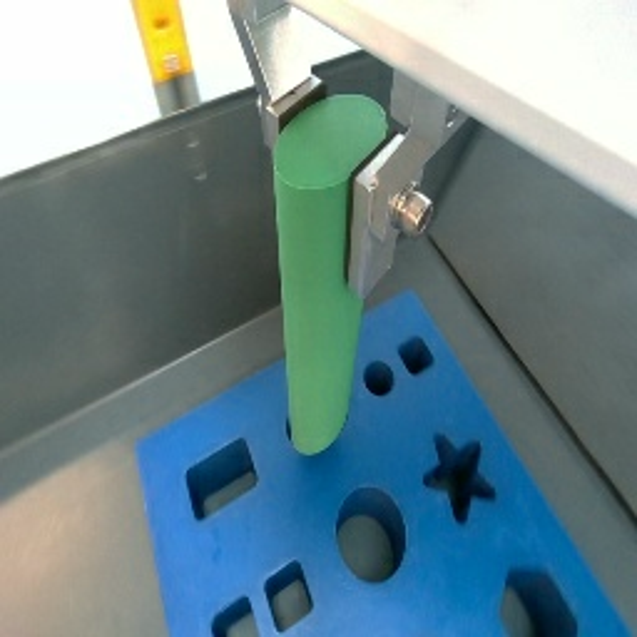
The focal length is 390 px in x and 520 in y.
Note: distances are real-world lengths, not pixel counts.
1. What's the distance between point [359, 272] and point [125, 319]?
25.2 centimeters.
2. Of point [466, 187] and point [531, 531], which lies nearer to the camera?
Point [531, 531].
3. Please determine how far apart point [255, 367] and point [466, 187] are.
24.7 centimeters.
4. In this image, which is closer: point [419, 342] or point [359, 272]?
Point [359, 272].
